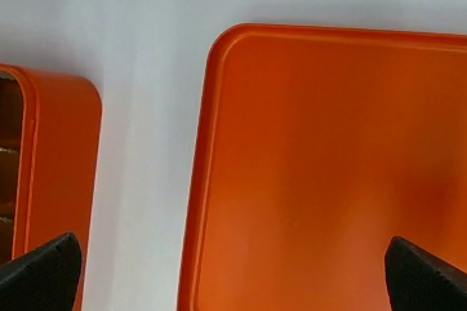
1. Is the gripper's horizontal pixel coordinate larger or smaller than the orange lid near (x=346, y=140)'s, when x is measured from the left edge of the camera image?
smaller
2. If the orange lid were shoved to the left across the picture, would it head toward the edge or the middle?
the middle
